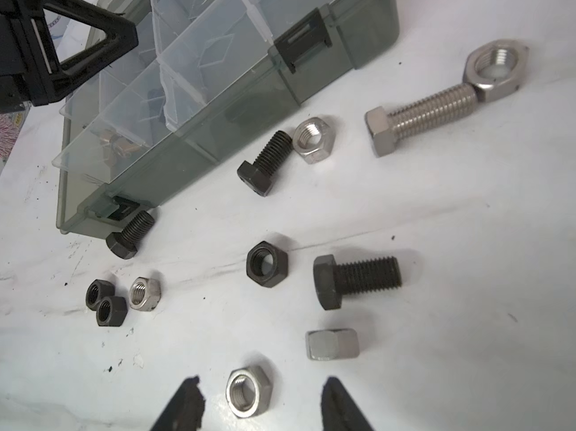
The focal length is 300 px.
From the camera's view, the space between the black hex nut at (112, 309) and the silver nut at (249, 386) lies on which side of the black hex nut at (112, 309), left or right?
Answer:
right
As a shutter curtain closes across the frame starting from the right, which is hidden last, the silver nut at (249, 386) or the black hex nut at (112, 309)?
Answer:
the black hex nut
